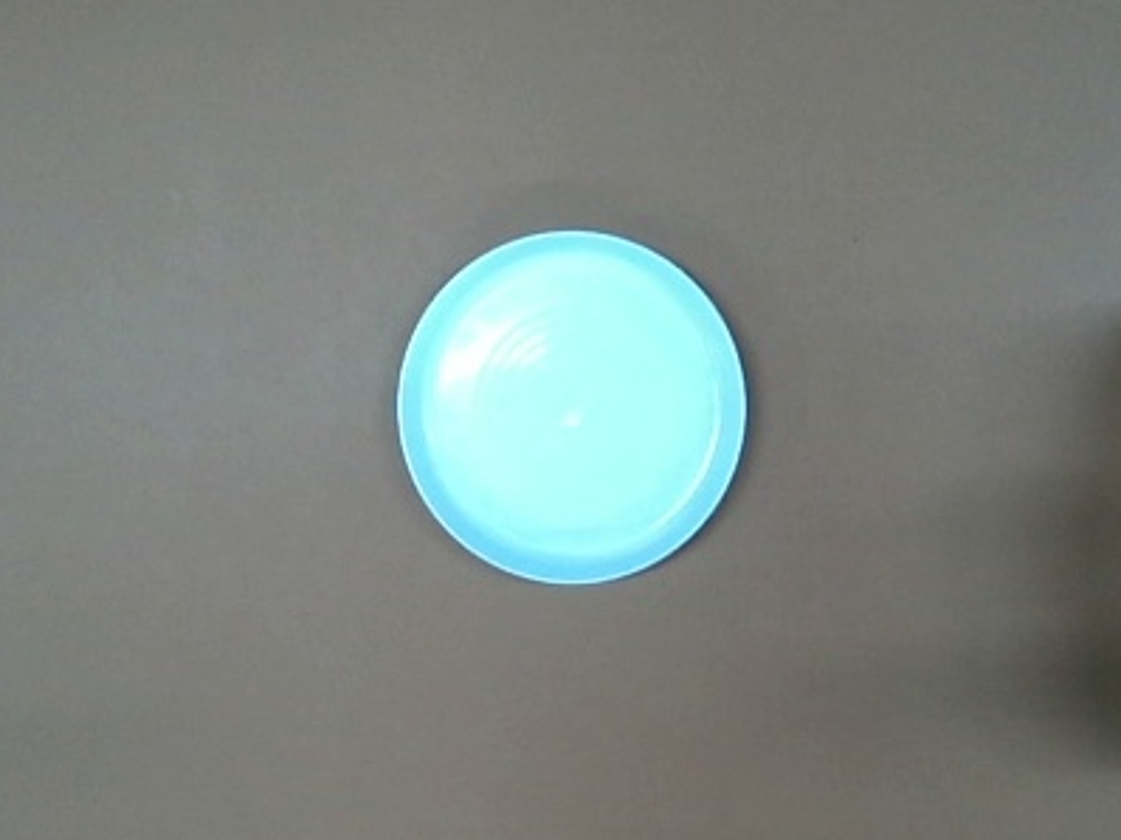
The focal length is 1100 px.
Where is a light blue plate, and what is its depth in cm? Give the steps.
Pixel: (575, 390)
Endpoints: (571, 232), (571, 582)
Size in pixels = 582 - 232 = 350 px
Actual size ≈ 18.5 cm
Distance from the camera = focal length · actual size / size in pixels = 1100 · 18.5 / 350 = 58.1 cm
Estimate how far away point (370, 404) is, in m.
0.60
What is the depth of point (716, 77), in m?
0.57
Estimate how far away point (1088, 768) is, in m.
0.60
